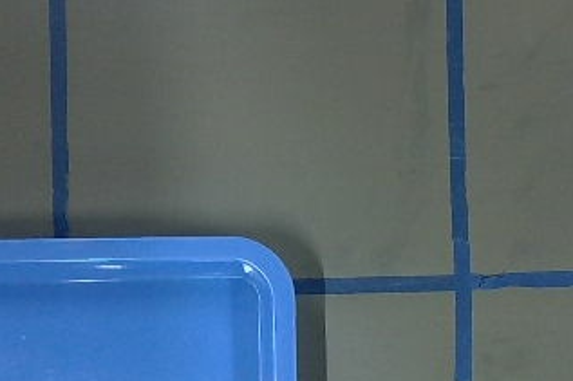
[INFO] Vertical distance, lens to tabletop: 51.7 centimeters
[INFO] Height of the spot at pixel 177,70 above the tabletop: 0.0 centimeters
